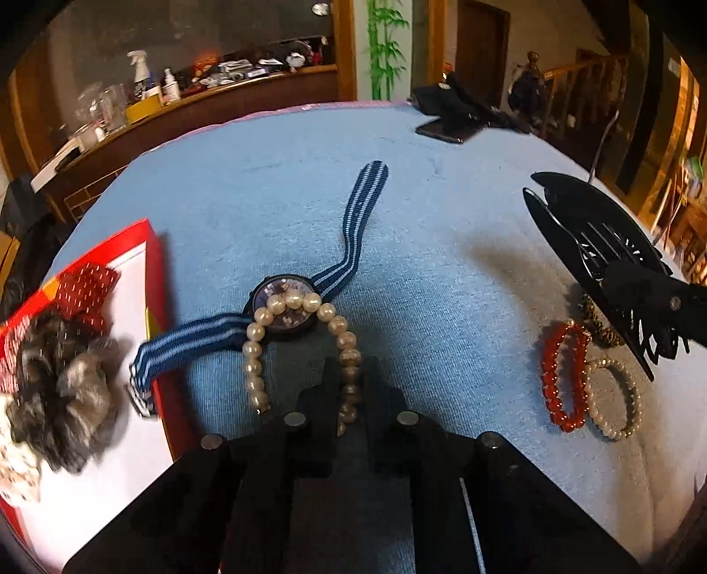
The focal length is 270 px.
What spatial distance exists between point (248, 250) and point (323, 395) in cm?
13.6

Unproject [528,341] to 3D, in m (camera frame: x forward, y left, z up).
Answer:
(0.135, -0.104, -0.027)

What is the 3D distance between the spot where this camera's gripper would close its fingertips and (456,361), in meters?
0.055

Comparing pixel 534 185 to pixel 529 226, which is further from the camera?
pixel 534 185

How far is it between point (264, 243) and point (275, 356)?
0.095 m

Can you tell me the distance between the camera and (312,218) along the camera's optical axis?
20.9 centimetres

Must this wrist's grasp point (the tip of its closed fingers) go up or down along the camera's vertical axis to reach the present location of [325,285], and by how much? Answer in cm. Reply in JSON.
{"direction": "up", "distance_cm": 4.1}

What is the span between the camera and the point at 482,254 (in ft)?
0.593

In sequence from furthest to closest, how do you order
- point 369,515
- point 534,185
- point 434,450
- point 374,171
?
point 534,185
point 374,171
point 369,515
point 434,450

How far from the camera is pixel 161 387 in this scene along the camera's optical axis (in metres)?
0.098

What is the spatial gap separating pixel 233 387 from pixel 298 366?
0.119ft

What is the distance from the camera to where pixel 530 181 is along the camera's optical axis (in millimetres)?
263

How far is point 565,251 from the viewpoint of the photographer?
96 millimetres

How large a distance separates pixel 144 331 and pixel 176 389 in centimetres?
5.6

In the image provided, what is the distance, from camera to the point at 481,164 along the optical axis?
0.282 meters

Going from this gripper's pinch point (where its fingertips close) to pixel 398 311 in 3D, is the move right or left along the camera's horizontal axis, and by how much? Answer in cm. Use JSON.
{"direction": "right", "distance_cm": 2.7}

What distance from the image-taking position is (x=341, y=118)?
1.296 ft

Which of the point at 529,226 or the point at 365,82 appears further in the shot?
the point at 365,82

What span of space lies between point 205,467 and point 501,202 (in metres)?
0.290

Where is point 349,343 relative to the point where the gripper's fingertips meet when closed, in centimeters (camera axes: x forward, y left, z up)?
(-0.1, 0.1, 1.2)

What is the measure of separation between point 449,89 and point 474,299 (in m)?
0.500

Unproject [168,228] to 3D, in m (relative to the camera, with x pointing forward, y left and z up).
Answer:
(0.216, 0.179, 0.065)

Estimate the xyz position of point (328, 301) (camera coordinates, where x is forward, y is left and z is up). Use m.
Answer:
(0.158, 0.013, -0.003)

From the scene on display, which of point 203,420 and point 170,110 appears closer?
point 203,420

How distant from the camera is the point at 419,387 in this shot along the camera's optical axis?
0.407ft

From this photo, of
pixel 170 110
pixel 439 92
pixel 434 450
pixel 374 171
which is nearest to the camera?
pixel 434 450

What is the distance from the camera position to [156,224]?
0.223m
